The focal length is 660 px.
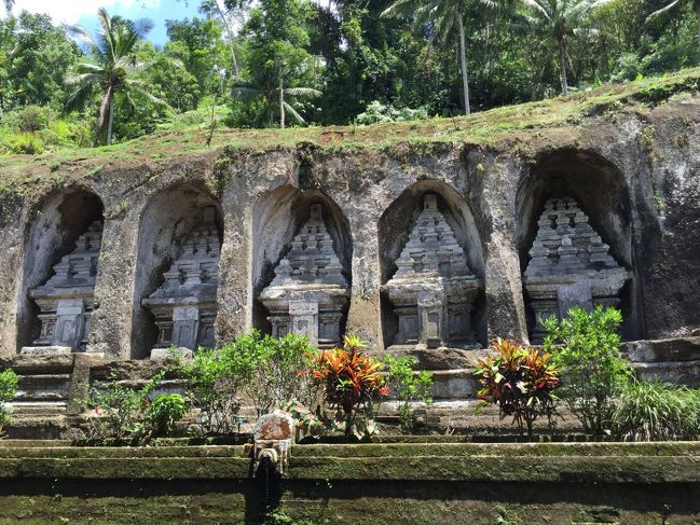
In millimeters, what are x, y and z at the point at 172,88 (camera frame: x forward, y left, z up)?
(35304, 9588, 9357)

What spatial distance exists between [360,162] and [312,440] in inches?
343

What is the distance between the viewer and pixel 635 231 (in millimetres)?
13145

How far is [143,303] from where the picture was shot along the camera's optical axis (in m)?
15.8

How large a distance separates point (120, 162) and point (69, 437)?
293 inches

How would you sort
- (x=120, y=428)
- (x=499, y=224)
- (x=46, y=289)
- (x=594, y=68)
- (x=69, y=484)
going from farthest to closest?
(x=594, y=68), (x=46, y=289), (x=499, y=224), (x=120, y=428), (x=69, y=484)

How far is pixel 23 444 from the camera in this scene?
9012 mm

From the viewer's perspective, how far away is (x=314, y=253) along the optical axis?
16.1 meters

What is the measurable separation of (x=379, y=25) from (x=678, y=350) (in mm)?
23571

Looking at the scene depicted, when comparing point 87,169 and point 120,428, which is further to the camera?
point 87,169

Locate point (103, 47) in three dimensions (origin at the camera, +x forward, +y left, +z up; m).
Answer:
(27.74, 10.46, 9.09)

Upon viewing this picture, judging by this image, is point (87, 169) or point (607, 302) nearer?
point (607, 302)

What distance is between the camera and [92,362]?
1275 centimetres

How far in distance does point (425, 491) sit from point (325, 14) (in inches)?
1168

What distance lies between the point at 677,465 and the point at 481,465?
1798 millimetres

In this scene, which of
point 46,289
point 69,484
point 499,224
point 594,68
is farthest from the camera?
point 594,68

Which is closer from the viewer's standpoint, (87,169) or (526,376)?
(526,376)

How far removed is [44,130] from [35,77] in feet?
25.8

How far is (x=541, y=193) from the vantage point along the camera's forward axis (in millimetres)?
15777

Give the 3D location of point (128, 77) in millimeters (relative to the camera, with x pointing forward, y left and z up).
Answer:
(28101, 9483, 7957)

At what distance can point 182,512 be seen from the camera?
7.01 m

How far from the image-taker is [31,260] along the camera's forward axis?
16.5 metres

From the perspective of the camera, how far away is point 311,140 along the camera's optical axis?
15.8m
